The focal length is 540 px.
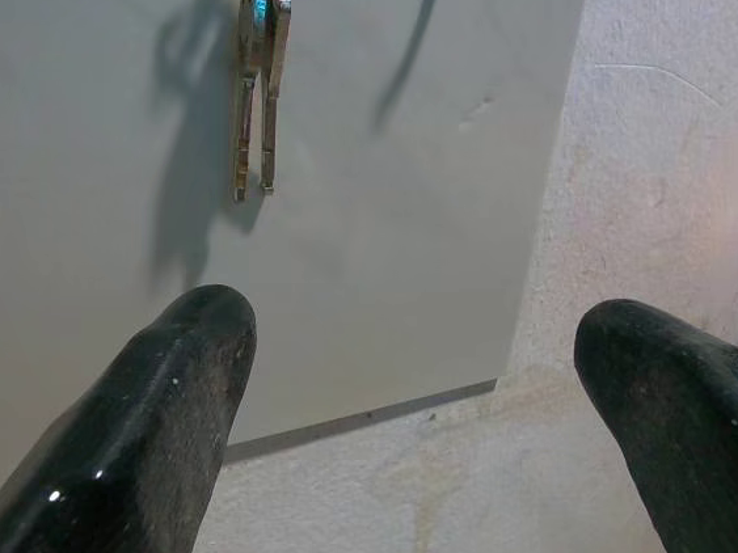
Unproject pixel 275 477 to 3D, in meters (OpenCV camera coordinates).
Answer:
(-0.034, 0.075, 0.199)

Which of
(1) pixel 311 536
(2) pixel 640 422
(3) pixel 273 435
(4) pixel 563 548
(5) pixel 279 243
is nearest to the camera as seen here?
(2) pixel 640 422

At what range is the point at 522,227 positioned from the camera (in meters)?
0.21

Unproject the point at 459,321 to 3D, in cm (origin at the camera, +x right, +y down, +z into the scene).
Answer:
(3.7, 1.8, 21.5)

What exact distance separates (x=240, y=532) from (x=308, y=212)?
0.410ft

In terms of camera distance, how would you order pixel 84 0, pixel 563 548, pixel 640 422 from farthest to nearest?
pixel 563 548, pixel 84 0, pixel 640 422

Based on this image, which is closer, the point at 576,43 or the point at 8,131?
the point at 8,131

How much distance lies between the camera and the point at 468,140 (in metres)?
0.18

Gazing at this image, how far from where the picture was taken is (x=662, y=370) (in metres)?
0.07

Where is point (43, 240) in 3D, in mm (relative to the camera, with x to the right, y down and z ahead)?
(-79, -9, 130)

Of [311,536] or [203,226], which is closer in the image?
[203,226]

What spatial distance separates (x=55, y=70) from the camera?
0.389ft

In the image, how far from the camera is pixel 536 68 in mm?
187

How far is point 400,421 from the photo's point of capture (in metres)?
0.22

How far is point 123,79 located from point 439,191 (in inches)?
4.03

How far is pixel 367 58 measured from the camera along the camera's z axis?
0.505ft

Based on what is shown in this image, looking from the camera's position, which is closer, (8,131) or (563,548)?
(8,131)

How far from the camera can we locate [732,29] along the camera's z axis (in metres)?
0.23

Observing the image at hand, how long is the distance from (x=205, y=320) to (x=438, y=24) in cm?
12.4

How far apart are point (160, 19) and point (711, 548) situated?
14.5cm

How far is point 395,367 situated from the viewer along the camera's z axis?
0.677ft

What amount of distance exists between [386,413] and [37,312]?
0.428ft

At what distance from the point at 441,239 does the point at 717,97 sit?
0.530 ft
